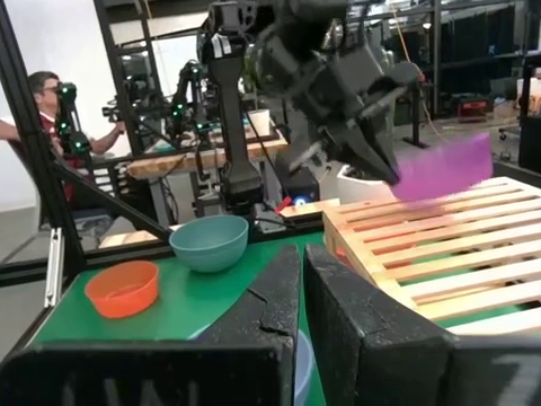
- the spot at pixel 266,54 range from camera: 38 cm
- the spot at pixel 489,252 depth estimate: 30 cm
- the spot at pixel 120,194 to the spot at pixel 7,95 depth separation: 101 cm
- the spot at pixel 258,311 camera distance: 7 cm
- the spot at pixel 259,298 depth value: 7 cm
